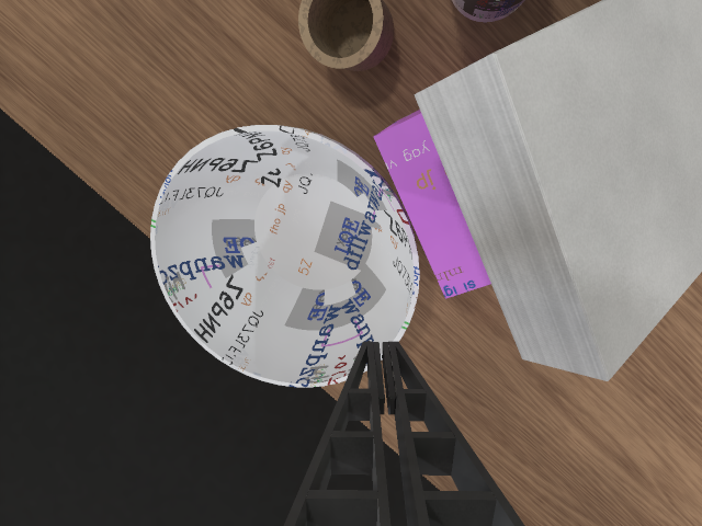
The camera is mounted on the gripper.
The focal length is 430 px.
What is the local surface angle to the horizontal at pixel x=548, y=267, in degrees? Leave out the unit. 45
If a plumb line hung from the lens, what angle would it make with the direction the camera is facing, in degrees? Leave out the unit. 25
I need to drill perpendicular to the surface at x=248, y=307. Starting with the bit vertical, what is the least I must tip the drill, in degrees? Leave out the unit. 59
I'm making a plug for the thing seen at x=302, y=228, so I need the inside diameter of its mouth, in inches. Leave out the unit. 5.9
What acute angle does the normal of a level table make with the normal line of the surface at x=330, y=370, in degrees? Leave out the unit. 80
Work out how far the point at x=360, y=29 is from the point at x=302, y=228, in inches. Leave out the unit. 5.0
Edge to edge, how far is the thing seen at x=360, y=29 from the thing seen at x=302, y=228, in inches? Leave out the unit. 1.3
